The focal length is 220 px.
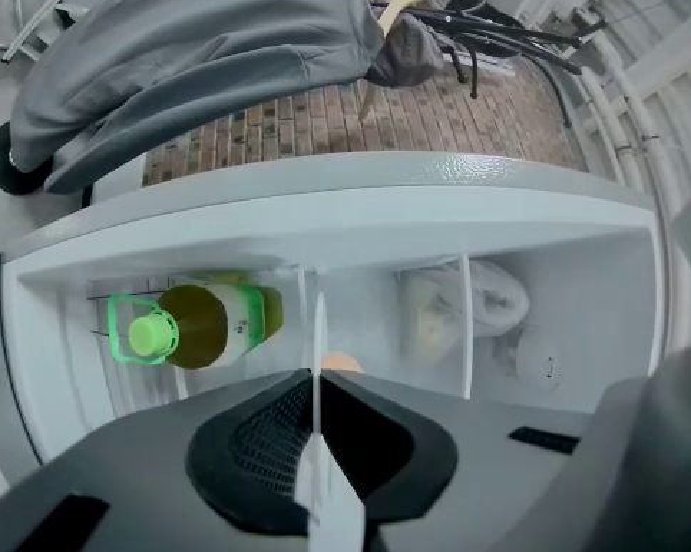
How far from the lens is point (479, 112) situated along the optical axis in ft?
2.363

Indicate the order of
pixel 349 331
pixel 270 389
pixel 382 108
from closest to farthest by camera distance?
pixel 270 389, pixel 349 331, pixel 382 108

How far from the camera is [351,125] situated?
0.661 metres

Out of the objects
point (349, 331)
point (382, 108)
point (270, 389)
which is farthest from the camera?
point (382, 108)

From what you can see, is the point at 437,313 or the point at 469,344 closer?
the point at 469,344

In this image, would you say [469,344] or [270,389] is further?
[469,344]

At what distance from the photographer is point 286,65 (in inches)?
7.56

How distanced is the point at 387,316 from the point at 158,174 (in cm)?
91.5

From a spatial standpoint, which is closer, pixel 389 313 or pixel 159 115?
pixel 159 115

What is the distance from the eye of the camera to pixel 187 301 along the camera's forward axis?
161 mm

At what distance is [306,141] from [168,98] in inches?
20.82

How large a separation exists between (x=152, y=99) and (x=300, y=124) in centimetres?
56.4

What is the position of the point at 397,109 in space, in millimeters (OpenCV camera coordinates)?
(211, -612, 681)

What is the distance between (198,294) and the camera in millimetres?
168

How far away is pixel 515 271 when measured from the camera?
361 millimetres

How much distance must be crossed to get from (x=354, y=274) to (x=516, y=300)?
0.342 metres

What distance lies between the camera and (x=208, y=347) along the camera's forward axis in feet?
0.538

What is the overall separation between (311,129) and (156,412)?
808 millimetres

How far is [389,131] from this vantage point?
67.7 cm

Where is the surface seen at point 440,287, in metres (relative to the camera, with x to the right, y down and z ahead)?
(0.188, 0.023, 0.418)

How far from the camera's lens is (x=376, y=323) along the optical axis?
54.2 centimetres

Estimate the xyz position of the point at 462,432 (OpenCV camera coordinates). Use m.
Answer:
(0.035, 0.045, 0.053)

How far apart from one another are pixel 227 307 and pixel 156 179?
785mm
